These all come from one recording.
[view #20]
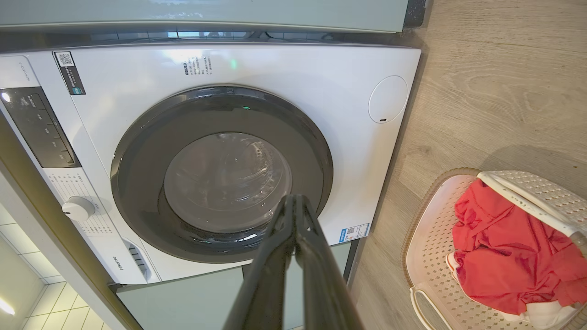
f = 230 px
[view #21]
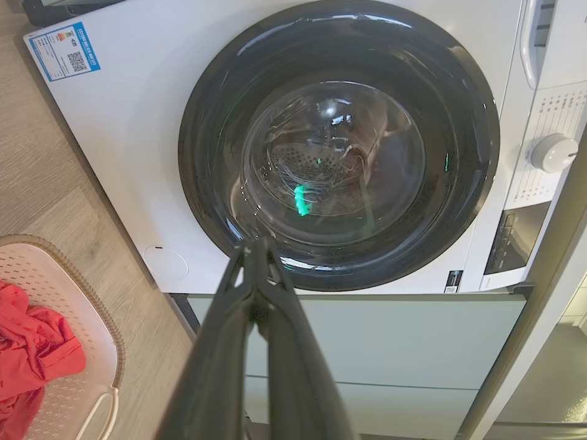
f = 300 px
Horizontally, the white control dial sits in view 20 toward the left.
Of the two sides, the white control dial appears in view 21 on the right.
